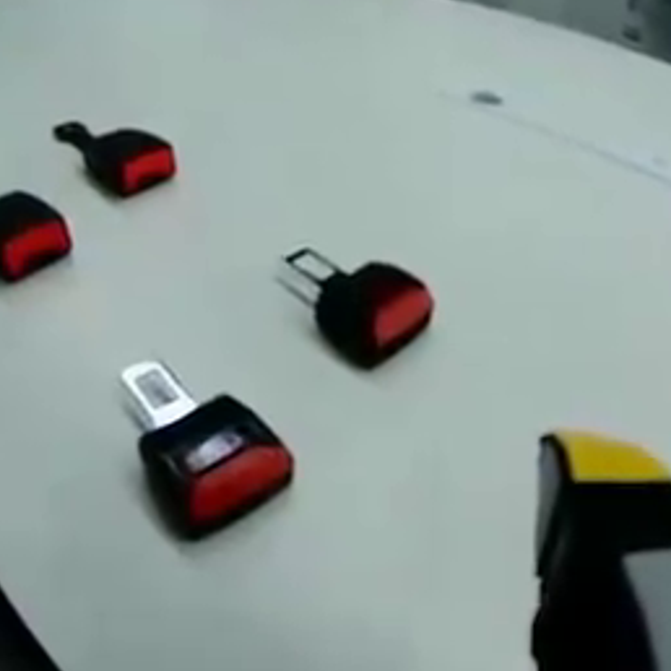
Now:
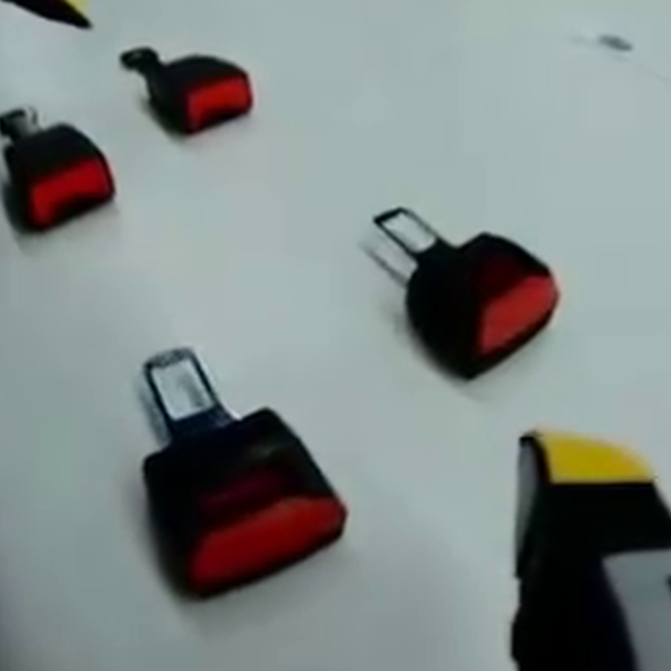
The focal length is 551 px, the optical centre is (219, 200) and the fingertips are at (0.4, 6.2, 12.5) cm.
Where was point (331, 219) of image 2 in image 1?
[247, 258]
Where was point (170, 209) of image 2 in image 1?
[116, 259]
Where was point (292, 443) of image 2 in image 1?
[248, 415]
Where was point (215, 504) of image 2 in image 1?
[199, 460]
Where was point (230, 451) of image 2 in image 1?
[203, 426]
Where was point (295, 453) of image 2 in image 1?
[251, 422]
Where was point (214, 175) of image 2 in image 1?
[148, 230]
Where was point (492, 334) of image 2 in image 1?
[383, 334]
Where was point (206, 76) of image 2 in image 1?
[137, 148]
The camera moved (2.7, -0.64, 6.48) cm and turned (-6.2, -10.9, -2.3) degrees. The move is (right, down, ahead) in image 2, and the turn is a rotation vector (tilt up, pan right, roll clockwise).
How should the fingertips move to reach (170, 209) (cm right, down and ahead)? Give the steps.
Same point in image 1: (116, 259)
Lens distortion: small
With the camera's turn undone = (116, 259) rotated by (6.2, 10.9, 2.3) degrees = (221, 196)
Disparity in x = 221 - 170 = 51 px
Pixels from centre = 221 - 219 = 2 px
Depth = (focal length × move right - pixels from centre × move ahead) / disparity = (551 × 2.7 - 2 × 6.48) / 51 = (1487.7 - 12.96) / 51 = 1474.74 / 51 = 28.9 cm
Right of the camera = (x - centre x) × depth / focal length = (170 - 219) × 28.9 / 551 = -2.6 cm
Down from the camera = (y - centre y) × depth / focal length = (209 - 200) × 28.9 / 551 = 0.5 cm
From the fingertips = (right, down, depth) - fingertips = (-2.6, 0.5, 28.9) - (0.4, 6.2, 12.5) = (-3.0, -5.7, 16.4) cm
Between the fingers? no
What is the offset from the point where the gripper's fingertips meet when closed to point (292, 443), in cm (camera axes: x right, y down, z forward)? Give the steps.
Same point in image 1: (248, 415)
Lens distortion: noticeable, but triangulation still works here
With the camera's turn undone = (248, 415) rotated by (6.2, 10.9, 2.3) degrees = (345, 356)
Disparity in y = 356 - 443 = -87 px
Pixels from centre = 356 - 200 = 156 px
Depth = (focal length × move down - pixels from centre × move ahead) / disparity = (551 × (-0.64) - 156 × 6.48) / (-87) = (-352.64 - 1010.88) / (-87) = -1363.52 / (-87) = 15.7 cm
Right of the camera ≈ 2.2 cm
Down from the camera ≈ 7.4 cm
From the fingertips = (right, down, depth) - fingertips = (2.2, 7.4, 15.7) - (0.4, 6.2, 12.5) = (1.8, 1.2, 3.2) cm
Between the fingers? no
